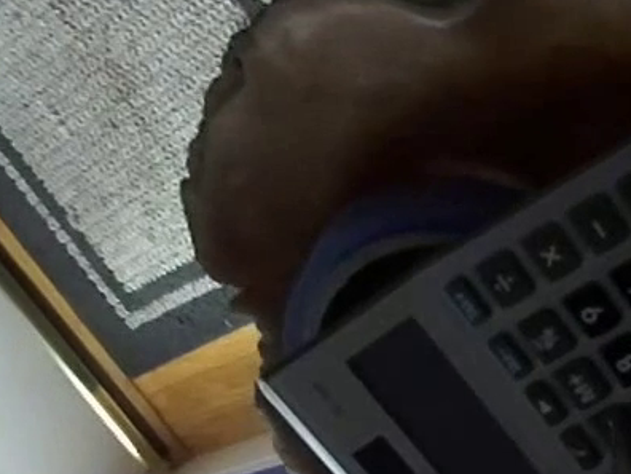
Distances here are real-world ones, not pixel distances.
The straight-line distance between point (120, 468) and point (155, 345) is 22 cm.
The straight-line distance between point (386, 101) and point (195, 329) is 148 cm.
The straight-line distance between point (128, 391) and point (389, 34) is 172 cm.
